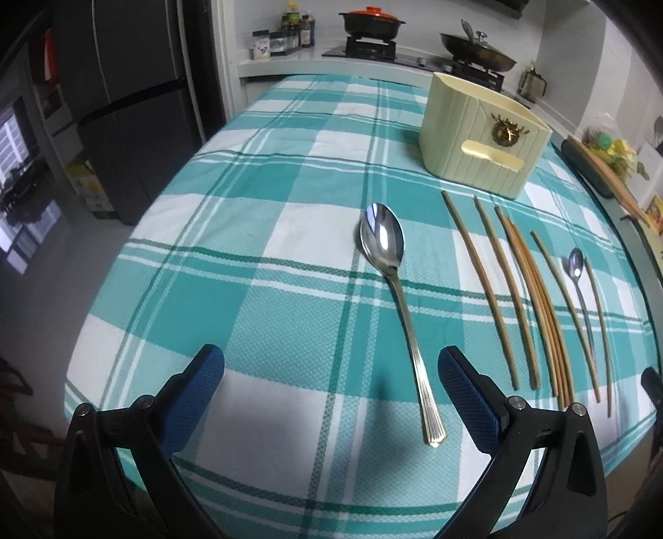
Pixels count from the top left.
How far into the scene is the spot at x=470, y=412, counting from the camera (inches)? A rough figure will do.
3
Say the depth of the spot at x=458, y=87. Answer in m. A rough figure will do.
0.27
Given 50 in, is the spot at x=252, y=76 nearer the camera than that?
Yes
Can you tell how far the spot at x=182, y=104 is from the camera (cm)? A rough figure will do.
61
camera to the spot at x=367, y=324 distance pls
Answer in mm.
183
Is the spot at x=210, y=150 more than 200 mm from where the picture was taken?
Yes
